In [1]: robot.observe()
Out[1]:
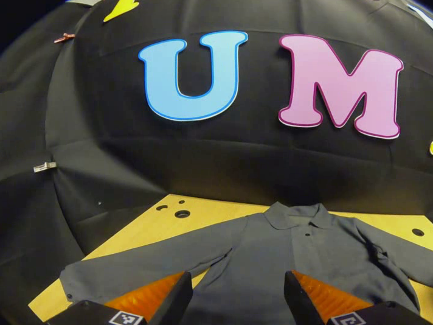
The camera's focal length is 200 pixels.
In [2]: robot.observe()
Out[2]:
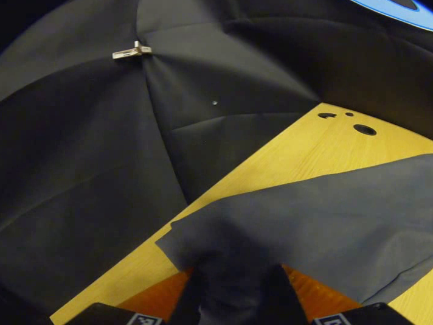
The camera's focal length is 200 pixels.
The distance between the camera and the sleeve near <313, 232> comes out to 14.3 centimetres.
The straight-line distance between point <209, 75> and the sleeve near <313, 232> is 50.2 centimetres.
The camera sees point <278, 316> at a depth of 6.5 centimetres.
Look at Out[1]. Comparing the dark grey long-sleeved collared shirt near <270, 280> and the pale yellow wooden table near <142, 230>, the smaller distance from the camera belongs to the dark grey long-sleeved collared shirt.
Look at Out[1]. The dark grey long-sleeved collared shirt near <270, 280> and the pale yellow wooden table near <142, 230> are 42.3 centimetres apart.
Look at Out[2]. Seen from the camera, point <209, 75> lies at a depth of 49.2 centimetres.
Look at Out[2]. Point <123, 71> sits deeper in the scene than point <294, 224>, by 26.4 centimetres.
